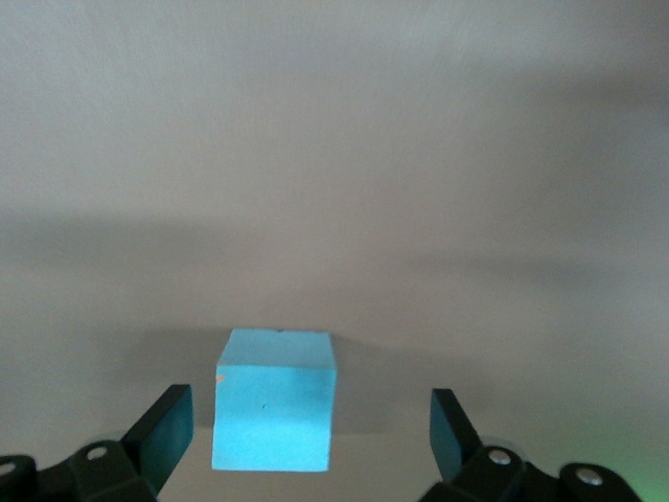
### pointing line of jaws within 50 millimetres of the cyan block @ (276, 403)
yes

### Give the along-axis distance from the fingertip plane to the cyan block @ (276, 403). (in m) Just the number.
0.039

